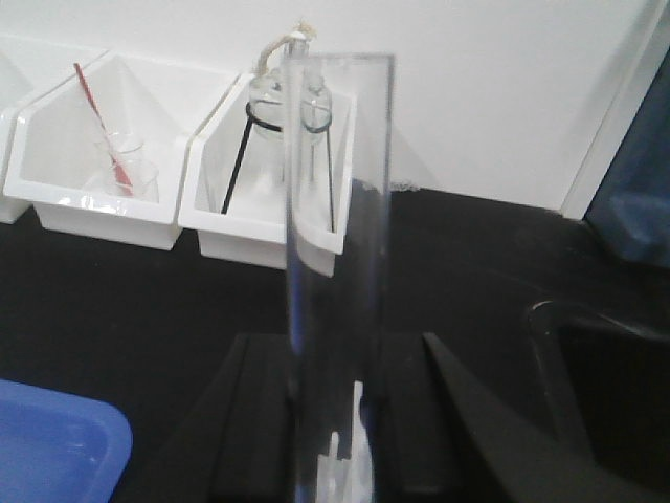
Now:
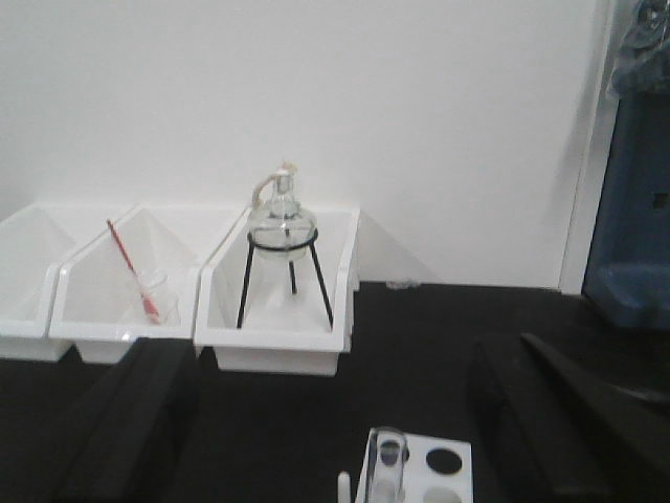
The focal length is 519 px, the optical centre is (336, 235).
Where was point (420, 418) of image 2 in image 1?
[414, 330]
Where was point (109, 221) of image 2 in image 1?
[77, 65]
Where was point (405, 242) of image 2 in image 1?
[412, 141]
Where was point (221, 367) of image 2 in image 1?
[203, 253]
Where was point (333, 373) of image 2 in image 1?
[330, 274]
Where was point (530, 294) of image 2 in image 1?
[531, 214]
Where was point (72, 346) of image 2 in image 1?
[30, 208]
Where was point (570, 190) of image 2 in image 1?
[602, 107]
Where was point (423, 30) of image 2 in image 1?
out of view
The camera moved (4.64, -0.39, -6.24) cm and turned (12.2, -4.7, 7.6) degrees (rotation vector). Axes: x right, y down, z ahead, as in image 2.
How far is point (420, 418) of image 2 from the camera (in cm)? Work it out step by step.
In image 1: (414, 330)
Lens distortion: small
With the camera's turn undone = (414, 330) rotated by (-12.2, 4.7, -7.6) degrees = (485, 438)
Shift in x = 485 - 420 = 65 px
Pixels from centre = 485 - 336 = 149 px
Depth = (focal length * move right - pixels from centre * move ahead) / shift = (519 * 4.64 - 149 * (-6.24)) / 65 = (2408.16 - (-929.76)) / 65 = 3337.92 / 65 = 51.4 cm
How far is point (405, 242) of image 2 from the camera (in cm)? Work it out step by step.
In image 1: (412, 141)
Lens distortion: small
With the camera's turn undone = (412, 141) rotated by (-12.2, 4.7, -7.6) degrees = (449, 240)
Shift in x = 449 - 405 = 44 px
Pixels from centre = 449 - 336 = 113 px
Depth = (focal length * move right - pixels from centre * move ahead) / shift = (519 * 4.64 - 113 * (-6.24)) / 44 = (2408.16 - (-705.12)) / 44 = 3113.28 / 44 = 70.8 cm
